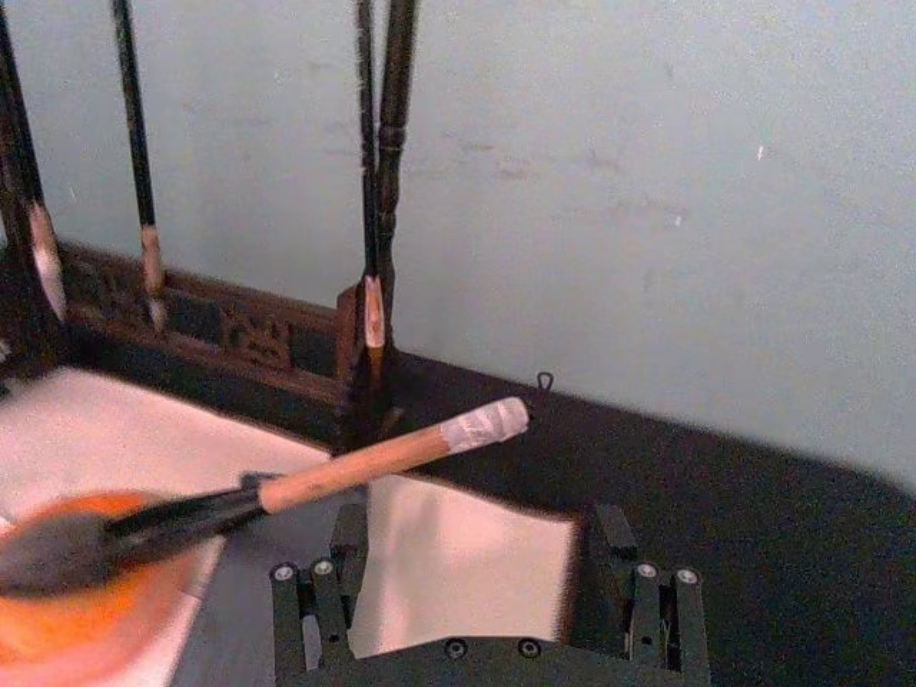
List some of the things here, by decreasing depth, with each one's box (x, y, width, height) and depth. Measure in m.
1. dark wooden brush rack: [0, 0, 414, 452], 0.344 m
2. calligraphy brush: [0, 3, 66, 319], 0.327 m
3. calligraphy brush: [112, 0, 54, 332], 0.324 m
4. white paper sheet: [0, 368, 572, 319], 0.300 m
5. calligraphy brush: [355, 0, 30, 386], 0.286 m
6. calligraphy brush: [0, 398, 528, 199], 0.231 m
7. orange bowl: [0, 491, 196, 196], 0.224 m

